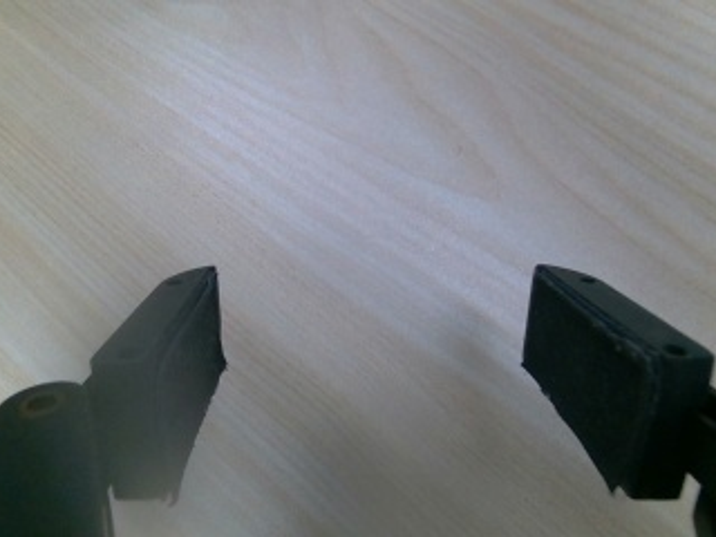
Does the point at [186, 361] appear closer to the camera than the point at [426, 500] in this picture?
A: Yes B: No
A: Yes
What's the range from the camera to the point at [712, 236]?
A: 0.140m B: 0.083m C: 0.234m D: 0.050m
A: 0.140m
Next, the distance between the point at [287, 453] and the point at [406, 435].
A: 0.010m B: 0.022m C: 0.034m D: 0.015m
C: 0.034m
Are the camera and the point at [486, 390] separated by more than 0.09m?
A: Yes B: No
A: Yes
depth from camera for the point at [359, 97]
A: 0.297m B: 0.153m
B: 0.153m
How far is the point at [287, 453] from me, looking through this camera?
A: 0.092m B: 0.061m C: 0.137m
C: 0.137m
